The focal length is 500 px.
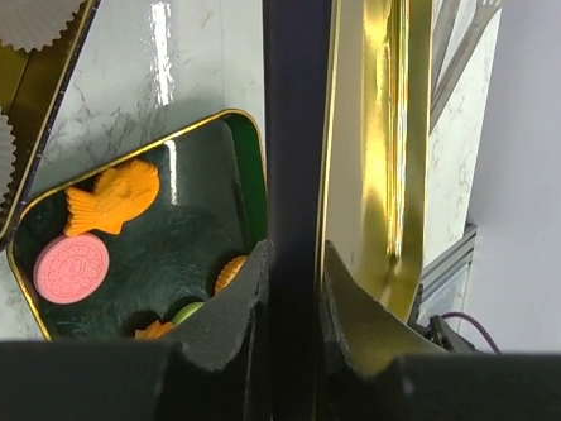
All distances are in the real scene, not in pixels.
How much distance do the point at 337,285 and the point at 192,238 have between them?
0.937 feet

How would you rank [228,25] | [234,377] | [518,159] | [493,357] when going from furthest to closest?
[518,159]
[228,25]
[234,377]
[493,357]

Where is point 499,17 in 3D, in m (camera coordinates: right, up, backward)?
(0.317, 0.279, -0.685)

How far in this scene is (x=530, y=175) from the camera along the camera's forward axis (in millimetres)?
770

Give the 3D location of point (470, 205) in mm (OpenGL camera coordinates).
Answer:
(335, 9, -860)

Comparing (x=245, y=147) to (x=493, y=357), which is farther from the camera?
(x=245, y=147)

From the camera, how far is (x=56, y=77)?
22.8 cm

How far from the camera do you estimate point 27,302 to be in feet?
0.898

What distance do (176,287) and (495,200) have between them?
0.634 meters

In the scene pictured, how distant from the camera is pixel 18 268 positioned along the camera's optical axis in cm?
26.4

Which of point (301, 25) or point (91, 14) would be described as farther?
point (91, 14)

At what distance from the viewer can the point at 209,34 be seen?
33.1 cm

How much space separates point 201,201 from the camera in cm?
37.0

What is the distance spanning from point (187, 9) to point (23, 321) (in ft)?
0.707

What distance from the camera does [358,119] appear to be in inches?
7.46

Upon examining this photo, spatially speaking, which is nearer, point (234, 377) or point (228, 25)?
point (234, 377)

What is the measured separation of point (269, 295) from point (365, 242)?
0.384ft

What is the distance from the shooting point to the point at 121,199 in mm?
299

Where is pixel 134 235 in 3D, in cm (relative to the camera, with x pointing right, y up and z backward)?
(-9.7, -1.7, -33.6)

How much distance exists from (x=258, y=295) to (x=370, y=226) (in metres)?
0.143

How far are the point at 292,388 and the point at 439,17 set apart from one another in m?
0.534

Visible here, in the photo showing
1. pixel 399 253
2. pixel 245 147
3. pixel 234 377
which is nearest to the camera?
pixel 234 377

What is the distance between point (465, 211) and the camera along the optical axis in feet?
2.657
